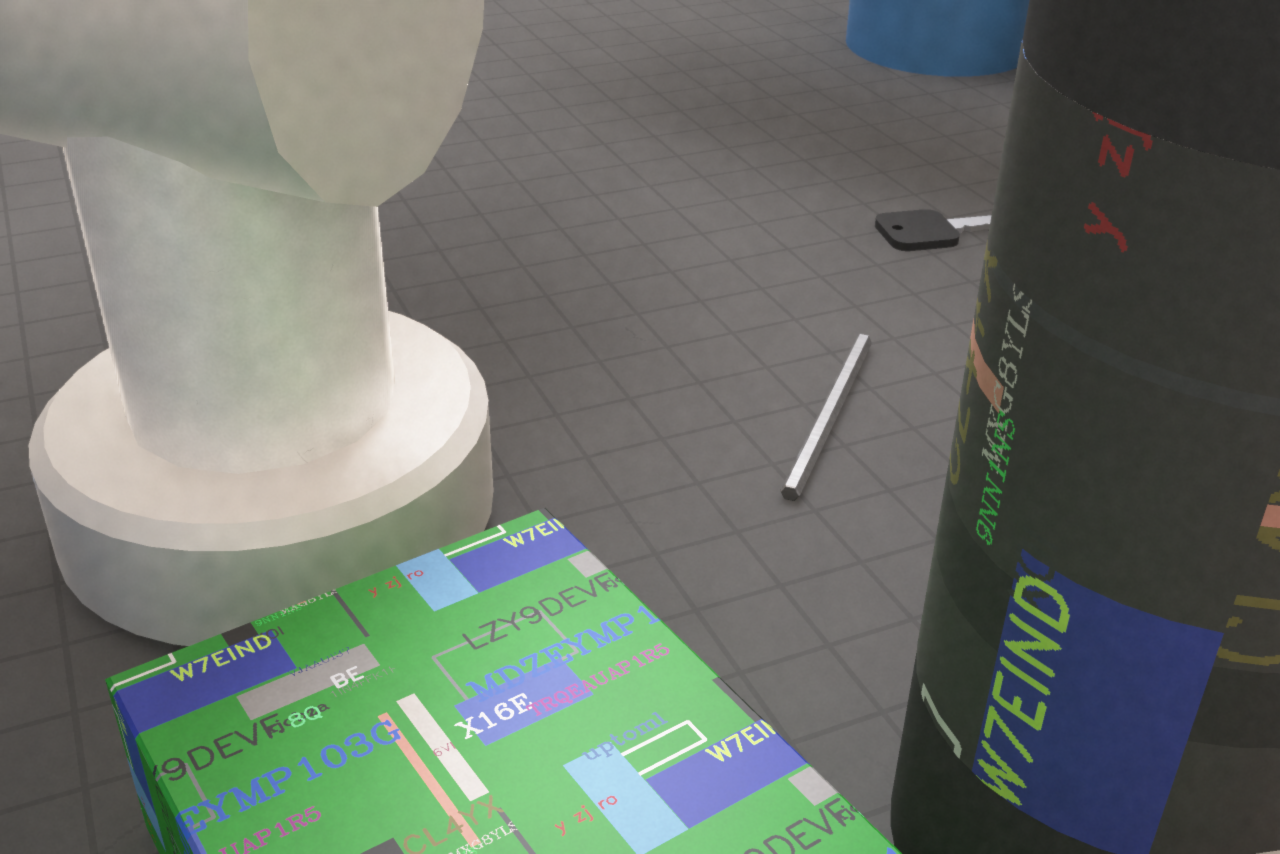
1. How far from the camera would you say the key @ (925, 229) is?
474mm
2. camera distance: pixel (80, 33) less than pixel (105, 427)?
yes
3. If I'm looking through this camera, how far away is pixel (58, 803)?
262mm
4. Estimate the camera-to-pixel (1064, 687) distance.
197mm
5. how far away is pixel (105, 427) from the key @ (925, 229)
285mm
